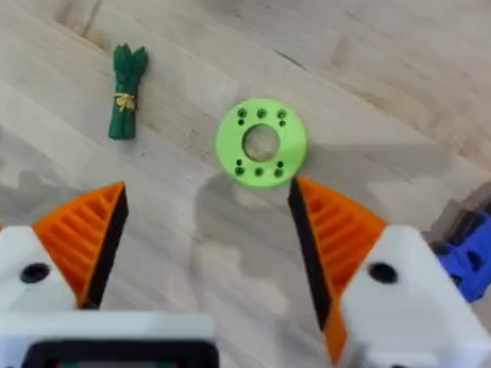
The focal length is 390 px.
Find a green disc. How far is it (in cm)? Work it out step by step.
Pixel: (257, 112)
Endpoints: (216, 143), (306, 143)
Size in pixels = 306 − 216 = 90 px
Physical size ≈ 8.8 cm
Depth = focal length × physical size / size in pixels = 390 × 8.8 / 90 = 38.1 cm
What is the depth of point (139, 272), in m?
0.43
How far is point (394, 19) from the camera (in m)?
0.38
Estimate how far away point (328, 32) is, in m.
0.39
